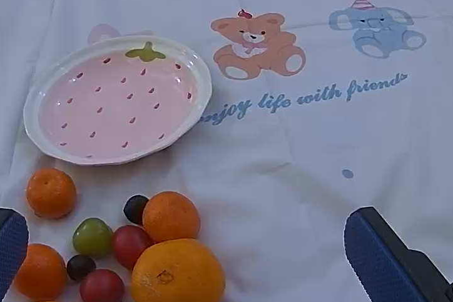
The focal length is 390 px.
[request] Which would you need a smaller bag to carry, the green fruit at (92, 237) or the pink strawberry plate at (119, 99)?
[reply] the green fruit
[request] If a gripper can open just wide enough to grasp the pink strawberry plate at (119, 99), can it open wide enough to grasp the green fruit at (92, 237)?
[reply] yes
